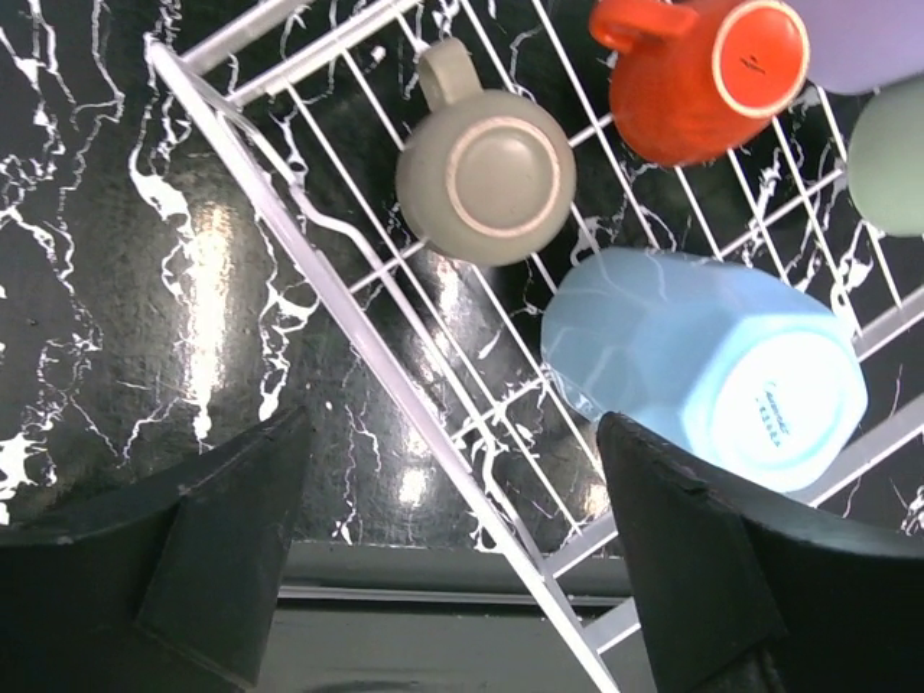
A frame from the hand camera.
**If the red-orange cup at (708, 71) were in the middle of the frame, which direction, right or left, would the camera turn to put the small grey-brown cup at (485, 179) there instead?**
left

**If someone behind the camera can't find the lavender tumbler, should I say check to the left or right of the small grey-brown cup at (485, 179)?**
right

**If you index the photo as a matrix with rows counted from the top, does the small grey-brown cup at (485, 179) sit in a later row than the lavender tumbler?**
yes

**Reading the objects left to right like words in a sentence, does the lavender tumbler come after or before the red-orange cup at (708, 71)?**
after

